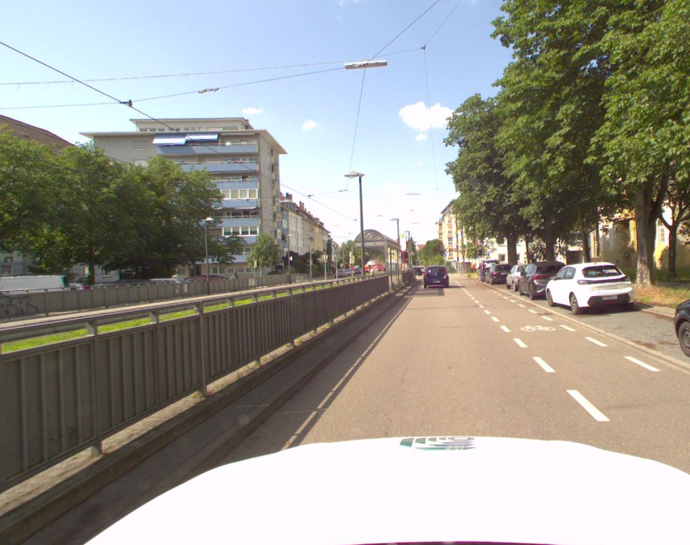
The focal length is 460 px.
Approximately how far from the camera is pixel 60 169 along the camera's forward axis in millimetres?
34640

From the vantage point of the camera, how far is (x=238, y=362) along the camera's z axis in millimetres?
5833

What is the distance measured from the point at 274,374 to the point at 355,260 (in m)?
63.4

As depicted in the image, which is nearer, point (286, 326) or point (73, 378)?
point (73, 378)

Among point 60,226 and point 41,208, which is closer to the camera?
point 41,208

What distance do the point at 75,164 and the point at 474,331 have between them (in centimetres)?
3669

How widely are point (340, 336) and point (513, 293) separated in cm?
1502

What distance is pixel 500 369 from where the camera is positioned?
645 centimetres

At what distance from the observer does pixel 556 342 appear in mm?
8157

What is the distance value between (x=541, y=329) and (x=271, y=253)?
51.0 metres

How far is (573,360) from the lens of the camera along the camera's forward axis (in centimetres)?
659

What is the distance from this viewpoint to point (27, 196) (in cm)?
2953

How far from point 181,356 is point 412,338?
5.81 meters

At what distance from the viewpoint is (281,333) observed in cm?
729

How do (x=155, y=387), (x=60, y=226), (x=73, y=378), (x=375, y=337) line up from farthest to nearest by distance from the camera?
(x=60, y=226) > (x=375, y=337) > (x=155, y=387) > (x=73, y=378)

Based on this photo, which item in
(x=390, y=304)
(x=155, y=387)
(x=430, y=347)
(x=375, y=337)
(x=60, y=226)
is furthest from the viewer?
(x=60, y=226)

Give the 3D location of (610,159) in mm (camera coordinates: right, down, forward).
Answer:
(5669, -2394, 8874)

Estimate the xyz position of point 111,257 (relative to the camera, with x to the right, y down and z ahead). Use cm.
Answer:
(-1730, -118, 3902)

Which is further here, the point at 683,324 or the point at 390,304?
the point at 390,304

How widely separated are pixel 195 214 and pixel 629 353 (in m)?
44.6

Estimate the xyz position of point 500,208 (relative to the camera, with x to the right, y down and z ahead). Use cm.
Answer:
(970, -390, 2712)

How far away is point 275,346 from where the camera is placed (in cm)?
704

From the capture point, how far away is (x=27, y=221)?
29499 mm
